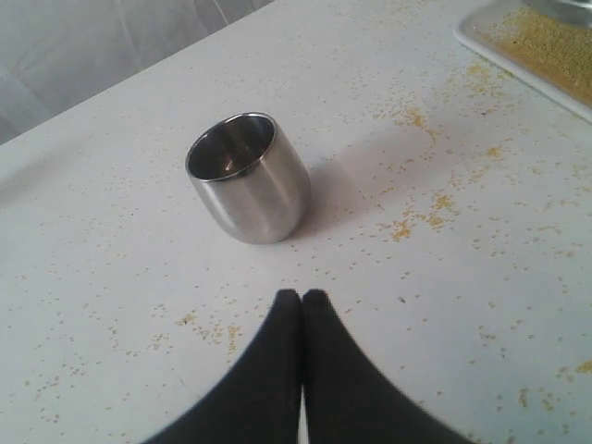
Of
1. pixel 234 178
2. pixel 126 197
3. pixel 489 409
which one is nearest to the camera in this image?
pixel 489 409

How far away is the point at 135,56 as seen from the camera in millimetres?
739

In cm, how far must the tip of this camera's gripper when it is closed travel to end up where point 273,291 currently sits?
18.2

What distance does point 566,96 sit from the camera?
1.061ft

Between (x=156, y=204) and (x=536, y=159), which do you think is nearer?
(x=536, y=159)

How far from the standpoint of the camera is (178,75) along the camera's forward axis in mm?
620

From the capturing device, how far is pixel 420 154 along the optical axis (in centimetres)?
34.0

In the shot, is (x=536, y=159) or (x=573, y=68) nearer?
(x=536, y=159)

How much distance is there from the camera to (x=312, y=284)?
29.2 cm

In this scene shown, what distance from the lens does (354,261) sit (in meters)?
0.293

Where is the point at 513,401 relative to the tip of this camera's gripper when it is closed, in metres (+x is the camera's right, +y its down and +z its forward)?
(0.097, 0.058, 0.086)

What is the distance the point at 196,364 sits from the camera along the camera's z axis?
0.282 metres

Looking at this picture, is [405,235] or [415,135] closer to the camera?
[405,235]

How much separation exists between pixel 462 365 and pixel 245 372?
180 millimetres

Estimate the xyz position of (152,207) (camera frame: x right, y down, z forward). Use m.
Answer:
(-0.131, 0.006, 0.421)

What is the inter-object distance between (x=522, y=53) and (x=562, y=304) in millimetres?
235

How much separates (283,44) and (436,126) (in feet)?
0.889

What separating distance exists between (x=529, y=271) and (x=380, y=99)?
21.1cm

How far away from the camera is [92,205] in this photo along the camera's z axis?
464mm

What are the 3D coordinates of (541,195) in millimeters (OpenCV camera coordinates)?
(149, -4, 277)

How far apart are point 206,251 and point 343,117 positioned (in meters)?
0.169

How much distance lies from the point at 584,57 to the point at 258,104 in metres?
0.289

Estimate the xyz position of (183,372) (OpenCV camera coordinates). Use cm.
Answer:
(-6.8, 10.5, 28.2)

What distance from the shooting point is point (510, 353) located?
22.1 centimetres

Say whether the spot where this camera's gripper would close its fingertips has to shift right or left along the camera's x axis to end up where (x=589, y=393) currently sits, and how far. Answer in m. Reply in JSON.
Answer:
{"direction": "right", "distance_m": 0.125}

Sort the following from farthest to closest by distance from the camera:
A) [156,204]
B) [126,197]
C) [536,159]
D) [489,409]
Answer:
[126,197] → [156,204] → [536,159] → [489,409]

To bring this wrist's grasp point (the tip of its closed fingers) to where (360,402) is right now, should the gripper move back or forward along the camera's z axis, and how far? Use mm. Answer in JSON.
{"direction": "back", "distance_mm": 51}
